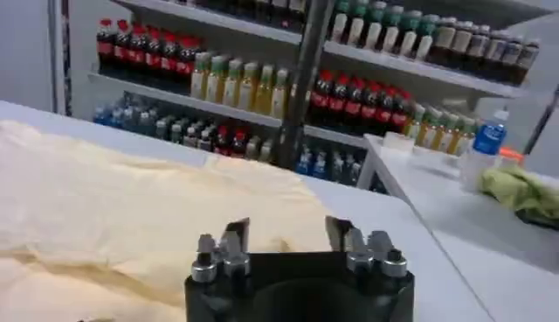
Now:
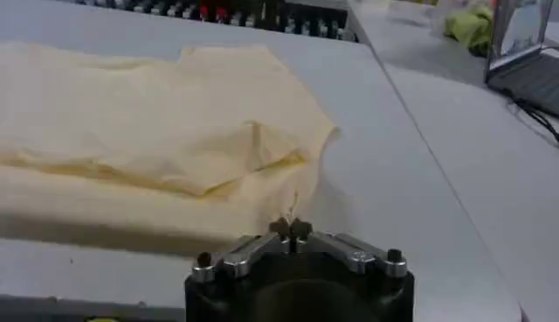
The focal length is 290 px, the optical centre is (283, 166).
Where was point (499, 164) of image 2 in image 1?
out of view
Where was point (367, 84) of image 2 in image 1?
[422, 263]
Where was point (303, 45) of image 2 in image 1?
[333, 194]
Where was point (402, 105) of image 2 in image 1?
[479, 307]
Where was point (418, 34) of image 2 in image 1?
[452, 188]
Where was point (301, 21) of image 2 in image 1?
[317, 151]
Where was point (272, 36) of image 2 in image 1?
[297, 179]
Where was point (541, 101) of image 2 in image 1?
out of view
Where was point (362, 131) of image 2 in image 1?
out of view
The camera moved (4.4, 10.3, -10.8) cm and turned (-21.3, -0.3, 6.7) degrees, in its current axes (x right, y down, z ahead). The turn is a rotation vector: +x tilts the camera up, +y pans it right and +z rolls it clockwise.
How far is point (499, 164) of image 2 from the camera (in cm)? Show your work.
In image 1: out of view, so can't triangulate
Depth by eye ≈ 37.6 cm
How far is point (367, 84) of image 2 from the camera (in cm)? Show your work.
In image 1: (422, 263)
Lens distortion: small
Corrected for the turn = (422, 263) rotated by (21.3, 0.3, -6.7) degrees = (422, 136)
Parallax in x = 422 − 367 = 55 px
Pixels from centre = 422 − 283 = 139 px
Depth = (focal length × move right − pixels from centre × move ahead) ÷ parallax = (290 × 4.4 − 139 × (-10.8)) ÷ 55 = (1276 − (-1501.2)) ÷ 55 = 2777.2 ÷ 55 = 50.5 cm
